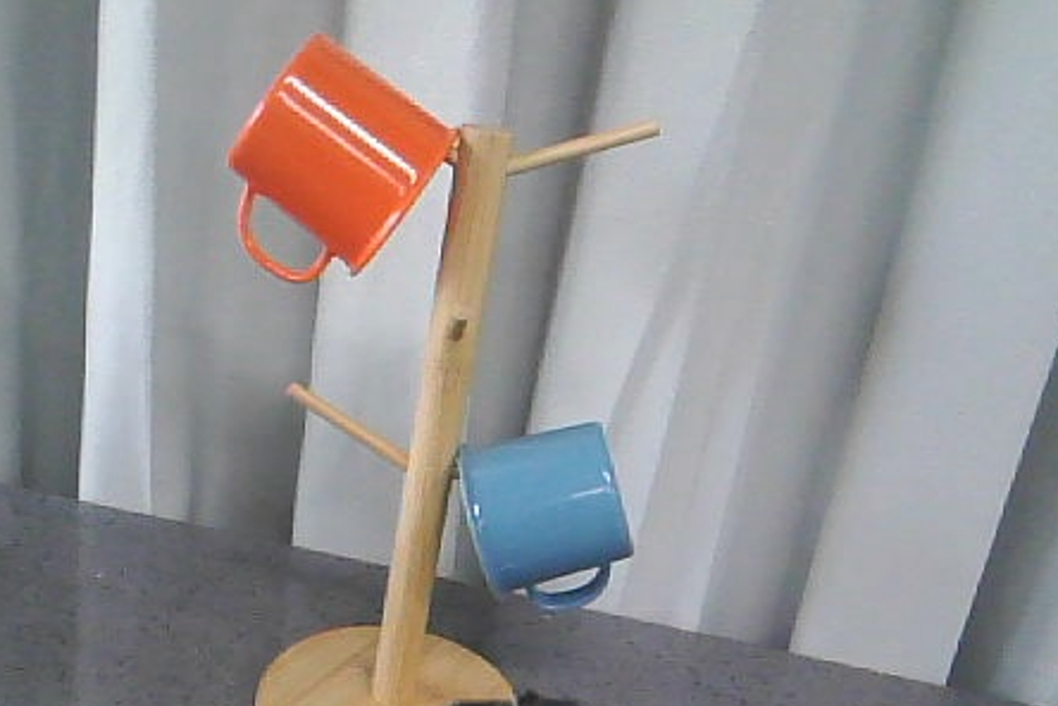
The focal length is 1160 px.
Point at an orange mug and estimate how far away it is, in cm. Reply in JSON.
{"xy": [337, 146], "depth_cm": 45.0}
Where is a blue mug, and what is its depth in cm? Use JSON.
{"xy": [544, 504], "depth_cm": 51.0}
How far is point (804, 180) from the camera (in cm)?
59.4
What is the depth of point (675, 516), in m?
0.679
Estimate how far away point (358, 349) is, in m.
0.677
